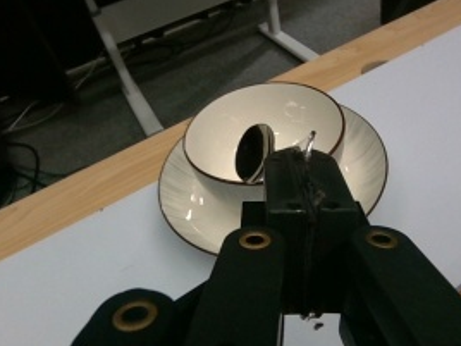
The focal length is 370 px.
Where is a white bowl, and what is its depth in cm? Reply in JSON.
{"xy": [288, 105], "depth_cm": 30.5}
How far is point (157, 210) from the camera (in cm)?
32.6
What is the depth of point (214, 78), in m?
1.717
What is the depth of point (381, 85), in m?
0.400
